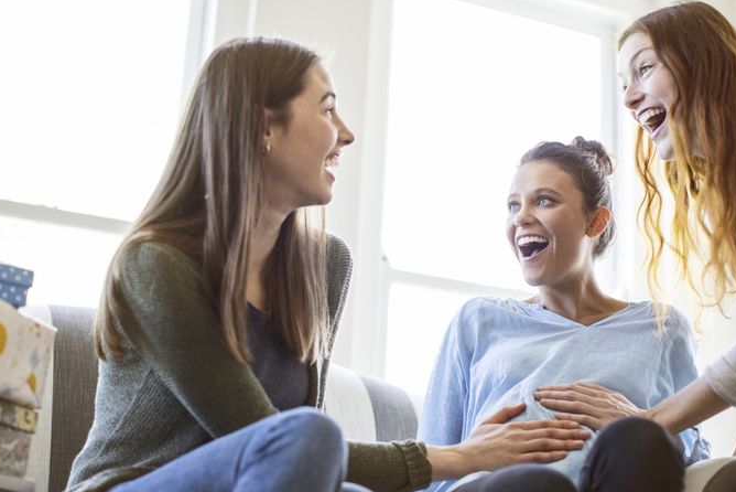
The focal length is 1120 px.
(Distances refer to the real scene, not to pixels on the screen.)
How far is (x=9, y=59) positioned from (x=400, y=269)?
1.17 metres

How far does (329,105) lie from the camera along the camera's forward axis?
188cm

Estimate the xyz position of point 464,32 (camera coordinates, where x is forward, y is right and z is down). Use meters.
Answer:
(3.46, 0.30, -0.66)

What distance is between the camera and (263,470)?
1.25m

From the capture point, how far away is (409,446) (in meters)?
1.61

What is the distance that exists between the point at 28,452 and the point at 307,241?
1.93 ft

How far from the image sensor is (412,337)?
10.2 ft

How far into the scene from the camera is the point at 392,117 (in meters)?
3.30

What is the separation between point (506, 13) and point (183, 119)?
199cm

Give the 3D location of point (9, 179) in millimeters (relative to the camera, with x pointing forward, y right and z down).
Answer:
(2754, -873, -162)

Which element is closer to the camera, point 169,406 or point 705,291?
point 169,406

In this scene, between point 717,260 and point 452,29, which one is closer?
point 717,260

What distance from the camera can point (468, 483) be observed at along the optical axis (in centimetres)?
161

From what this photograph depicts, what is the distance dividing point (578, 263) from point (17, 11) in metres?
1.62

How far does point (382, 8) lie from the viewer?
10.6 ft

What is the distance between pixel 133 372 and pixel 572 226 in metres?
0.95

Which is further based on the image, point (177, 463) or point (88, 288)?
point (88, 288)

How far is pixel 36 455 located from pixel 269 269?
0.52 meters

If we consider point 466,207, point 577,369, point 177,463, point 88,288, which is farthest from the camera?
point 466,207

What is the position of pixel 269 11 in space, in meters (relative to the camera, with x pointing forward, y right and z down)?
(3.01, -0.26, -0.63)

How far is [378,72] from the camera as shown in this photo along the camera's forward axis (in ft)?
10.5

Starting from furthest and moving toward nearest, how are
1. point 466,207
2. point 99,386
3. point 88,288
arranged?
point 466,207, point 88,288, point 99,386

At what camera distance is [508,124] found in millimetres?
3444
